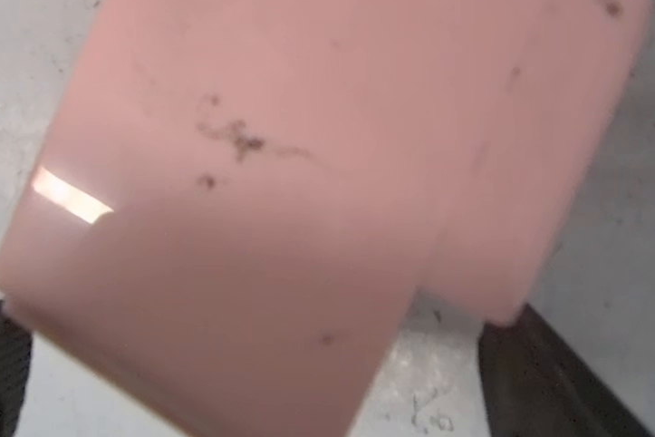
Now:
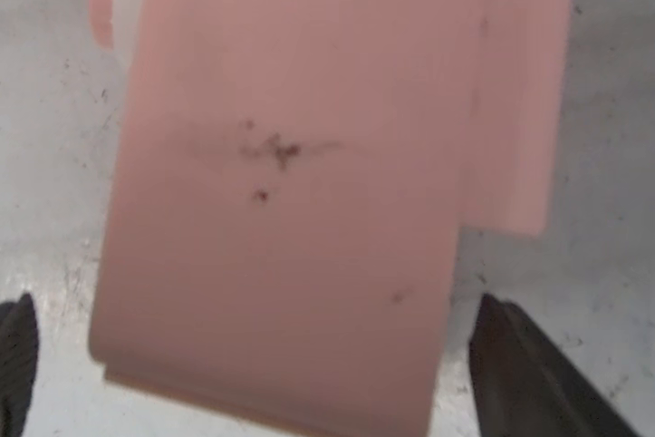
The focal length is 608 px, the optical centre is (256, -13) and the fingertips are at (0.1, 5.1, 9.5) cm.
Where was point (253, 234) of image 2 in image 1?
[190, 221]
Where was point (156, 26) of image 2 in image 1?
out of view
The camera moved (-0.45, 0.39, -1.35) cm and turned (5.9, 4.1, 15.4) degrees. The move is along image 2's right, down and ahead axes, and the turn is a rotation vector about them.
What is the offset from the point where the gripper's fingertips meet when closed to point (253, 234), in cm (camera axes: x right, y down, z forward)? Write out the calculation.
Match in image 1: (190, 221)
Lens distortion: small
Corrected for the turn = (190, 221) rotated by (-5.9, -4.1, -15.4) degrees = (219, 313)
Shift in y = 313 − 234 = 79 px
Pixels from centre = 313 − (-13) = 326 px
Depth = (focal length × move down − pixels from centre × move ahead) / shift = (608 × 0.39 − 326 × (-1.35)) / 79 = (237.12 − (-440.1)) / 79 = 677.22 / 79 = 8.6 cm
Right of the camera ≈ 0.0 cm
Down from the camera ≈ 3.3 cm
From the fingertips = (right, down, depth) − fingertips = (0.0, 3.3, 8.6) − (0.1, 5.1, 9.5) = (-0.1, -1.8, -0.9) cm
Would closing now pinch that exact spot? no
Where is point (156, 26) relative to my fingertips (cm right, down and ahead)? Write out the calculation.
Match in image 1: out of view, so can't triangulate
Depth ≈ 8.7 cm
Right of the camera = (x − centre x) × depth / focal length = (156 − 256) × 8.7 / 608 = -1.4 cm
Down from the camera = (y − centre y) × depth / focal length = (26 − (-13)) × 8.7 / 608 = 0.6 cm
From the fingertips = (right, down, depth) − fingertips = (-1.4, 0.6, 8.7) − (0.1, 5.1, 9.5) = (-1.5, -4.5, -0.8) cm
Would closing now pinch that exact spot? no
